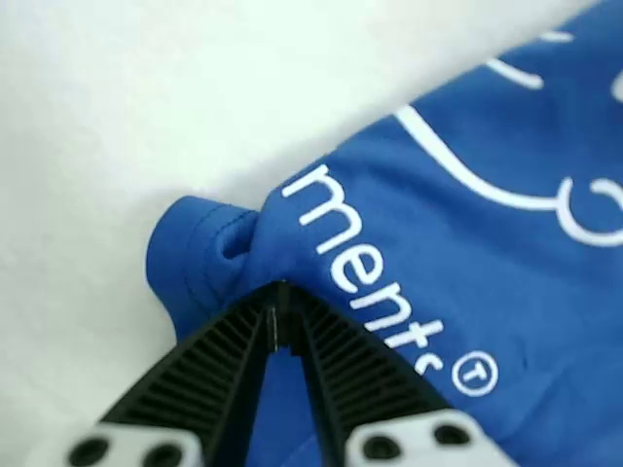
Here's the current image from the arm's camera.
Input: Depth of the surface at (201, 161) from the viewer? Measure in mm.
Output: Measured from the camera, the surface at (201, 161) is 132 millimeters away.
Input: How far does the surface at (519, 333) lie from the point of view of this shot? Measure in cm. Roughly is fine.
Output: The surface at (519, 333) is at a depth of 15 centimeters.
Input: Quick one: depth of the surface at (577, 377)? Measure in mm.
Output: The range from the camera to the surface at (577, 377) is 158 millimeters.
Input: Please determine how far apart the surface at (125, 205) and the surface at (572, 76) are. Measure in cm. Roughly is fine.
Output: The surface at (125, 205) and the surface at (572, 76) are 14 centimeters apart.
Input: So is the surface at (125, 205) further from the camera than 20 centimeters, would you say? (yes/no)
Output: no
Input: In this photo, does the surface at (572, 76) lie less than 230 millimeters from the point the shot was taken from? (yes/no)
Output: yes
